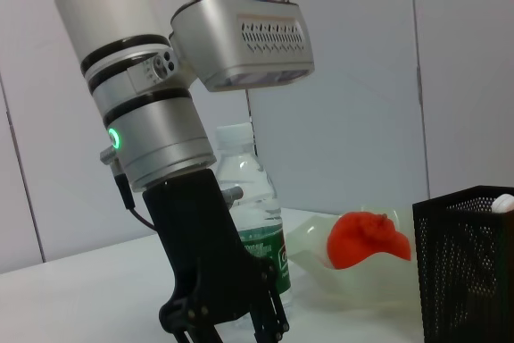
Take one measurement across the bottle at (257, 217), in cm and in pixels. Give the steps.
True size ≈ 17.0 cm
Opposite edges: (225, 127), (290, 308)
Size in the image = sqrt((290 - 225)^2 + (308 - 127)^2) = 192 px
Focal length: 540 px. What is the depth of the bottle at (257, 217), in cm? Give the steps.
Distance = focal length * true size / size in the image = 540 * 17.0 / 192 = 47.8 cm
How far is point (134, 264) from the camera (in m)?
0.754
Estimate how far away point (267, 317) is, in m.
0.356
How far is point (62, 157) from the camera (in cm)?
84.8
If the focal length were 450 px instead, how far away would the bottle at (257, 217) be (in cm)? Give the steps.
Distance = focal length * true size / size in the image = 450 * 17.0 / 192 = 39.8 cm
